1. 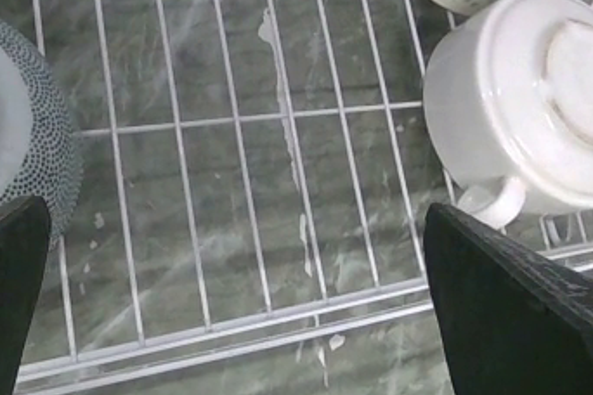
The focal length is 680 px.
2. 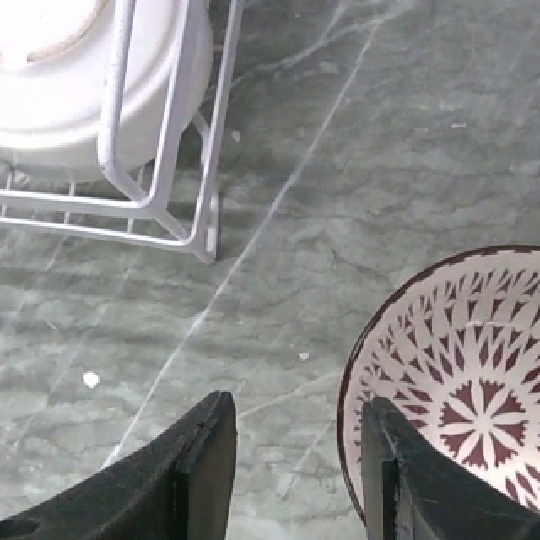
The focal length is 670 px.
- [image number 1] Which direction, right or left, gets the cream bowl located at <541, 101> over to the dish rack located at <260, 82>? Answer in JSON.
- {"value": "left"}
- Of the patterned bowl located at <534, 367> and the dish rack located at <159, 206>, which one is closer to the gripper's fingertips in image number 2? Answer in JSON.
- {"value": "dish rack"}
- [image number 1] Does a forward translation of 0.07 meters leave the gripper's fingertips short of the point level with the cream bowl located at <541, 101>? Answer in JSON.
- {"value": true}
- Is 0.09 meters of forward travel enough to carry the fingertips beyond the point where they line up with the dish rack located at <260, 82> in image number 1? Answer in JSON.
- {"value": false}
